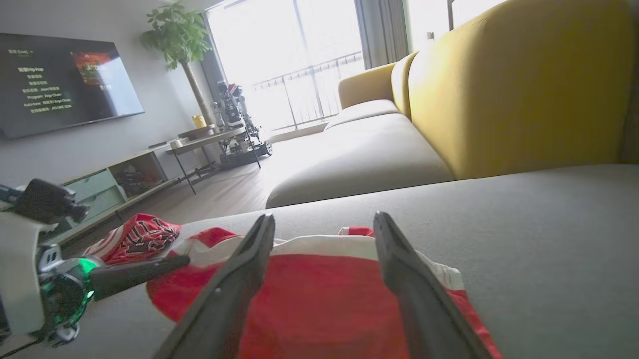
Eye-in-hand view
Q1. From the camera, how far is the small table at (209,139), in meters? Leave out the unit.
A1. 2.335

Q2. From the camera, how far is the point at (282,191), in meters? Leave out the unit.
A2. 0.758

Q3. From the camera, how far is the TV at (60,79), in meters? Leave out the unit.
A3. 1.962

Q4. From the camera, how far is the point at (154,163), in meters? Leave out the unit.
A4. 2.347

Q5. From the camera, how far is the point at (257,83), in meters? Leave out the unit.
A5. 3.669

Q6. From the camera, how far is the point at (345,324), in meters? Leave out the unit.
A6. 0.179

